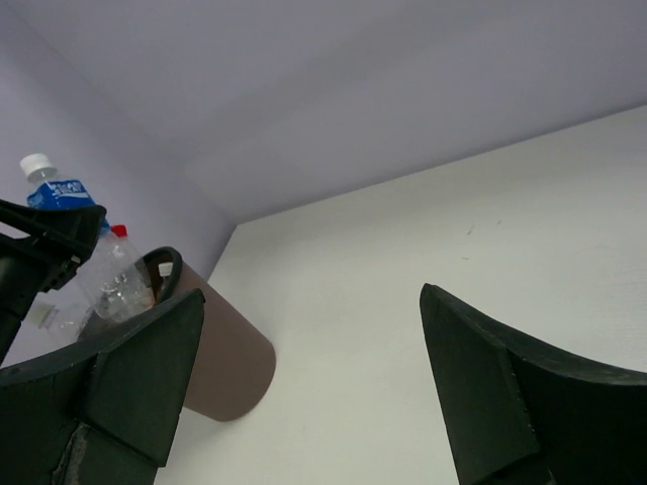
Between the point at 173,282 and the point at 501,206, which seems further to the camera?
the point at 501,206

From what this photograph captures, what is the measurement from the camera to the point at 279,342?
0.697 meters

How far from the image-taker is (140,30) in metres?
0.750

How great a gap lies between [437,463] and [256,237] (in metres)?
0.686

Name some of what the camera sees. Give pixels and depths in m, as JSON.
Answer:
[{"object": "bin", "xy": [230, 366], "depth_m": 0.585}]

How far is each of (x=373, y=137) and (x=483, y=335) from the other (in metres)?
0.734

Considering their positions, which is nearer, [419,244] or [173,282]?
[173,282]

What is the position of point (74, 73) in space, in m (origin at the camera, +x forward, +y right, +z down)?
(0.822, -0.523, -0.359)

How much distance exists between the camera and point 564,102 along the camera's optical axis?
624 millimetres

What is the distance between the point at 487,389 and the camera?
8.9 centimetres

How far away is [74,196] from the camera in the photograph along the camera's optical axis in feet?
1.468

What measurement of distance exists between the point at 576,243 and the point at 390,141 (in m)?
0.389

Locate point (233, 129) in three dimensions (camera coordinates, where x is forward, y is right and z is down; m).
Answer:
(0.878, -0.204, -0.255)

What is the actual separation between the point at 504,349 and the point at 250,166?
3.011ft

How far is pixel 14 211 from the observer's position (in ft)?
1.262

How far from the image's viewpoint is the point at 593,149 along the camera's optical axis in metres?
0.597

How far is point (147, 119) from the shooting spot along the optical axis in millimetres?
932

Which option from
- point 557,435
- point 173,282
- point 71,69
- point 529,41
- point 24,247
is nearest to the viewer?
point 557,435
